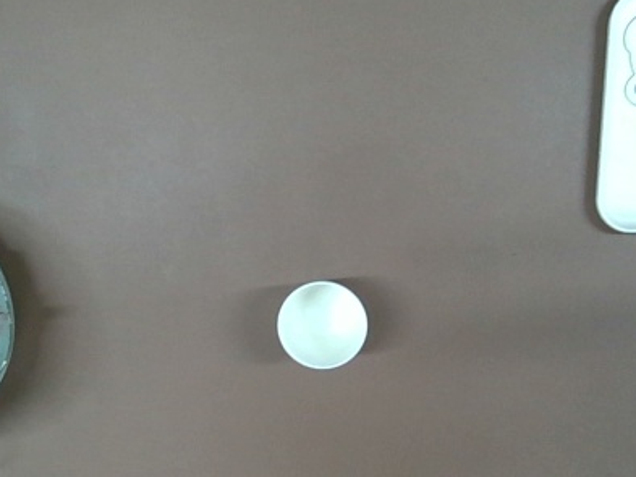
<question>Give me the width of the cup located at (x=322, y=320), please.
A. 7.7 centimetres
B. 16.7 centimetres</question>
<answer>A.</answer>
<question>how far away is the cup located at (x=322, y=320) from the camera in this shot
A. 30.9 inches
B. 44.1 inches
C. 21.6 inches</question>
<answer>C.</answer>
